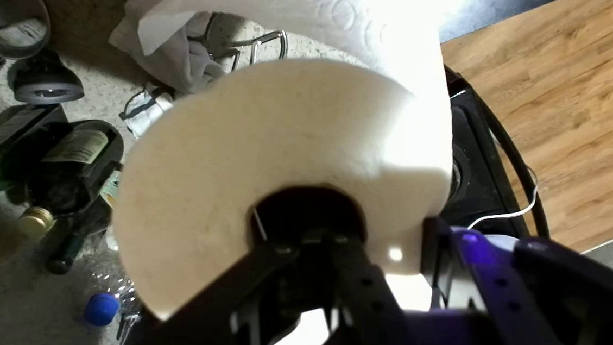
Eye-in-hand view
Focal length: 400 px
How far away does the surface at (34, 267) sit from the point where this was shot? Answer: 0.584 m
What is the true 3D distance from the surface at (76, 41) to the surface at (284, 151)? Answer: 0.660 m
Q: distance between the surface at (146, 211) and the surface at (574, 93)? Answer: 2.005 m
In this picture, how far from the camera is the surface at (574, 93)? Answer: 1.706 m
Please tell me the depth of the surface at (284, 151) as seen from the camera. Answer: 0.128 m
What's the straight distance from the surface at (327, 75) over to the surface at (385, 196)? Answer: 0.046 m
